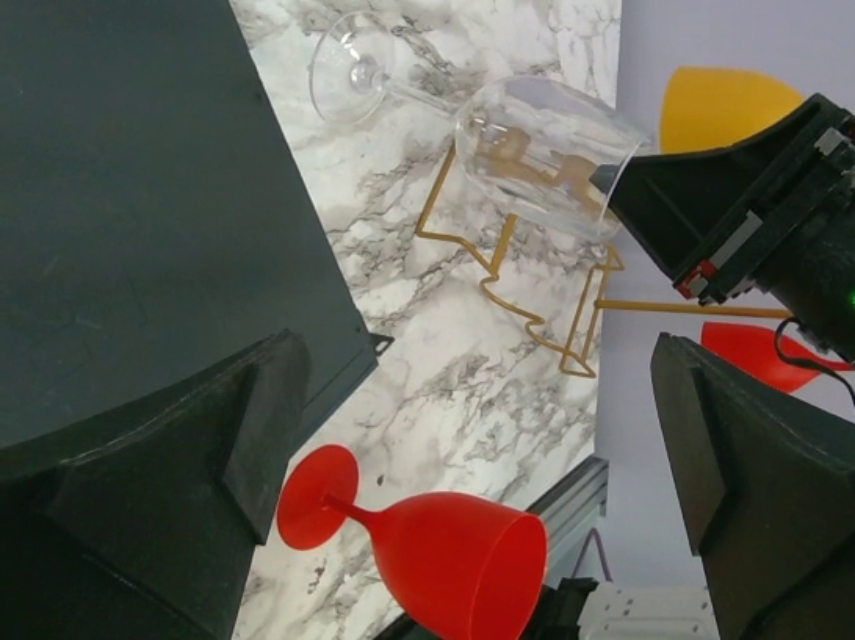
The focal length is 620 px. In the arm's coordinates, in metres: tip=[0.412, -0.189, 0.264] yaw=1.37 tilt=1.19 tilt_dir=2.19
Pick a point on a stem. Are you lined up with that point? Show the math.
Stem: at (395, 88)
Where the gripper would land if lowered straight down: (71, 286)
Offset right in the image ≈ 0.247 m
Offset up in the image ≈ 0.118 m
Image right, in the arm's axes = (cos(yaw), sin(yaw)) = (cos(1.37), sin(1.37)) = (0.199, 0.980)
Image up, in the arm's axes = (-sin(yaw), cos(yaw)) = (-0.980, 0.199)
Move = offset right × image right + offset up × image up = 0.247 × (0.199, 0.980) + 0.118 × (-0.980, 0.199) = (-0.066, 0.266) m
New position = tip + move = (0.412, -0.189) + (-0.066, 0.266) = (0.346, 0.077) m
Distance to move = √((-0.066)² + 0.266²) = 0.274 m
Lined up (within 0.02 m)? 0.274 ≥ 0.02, so no
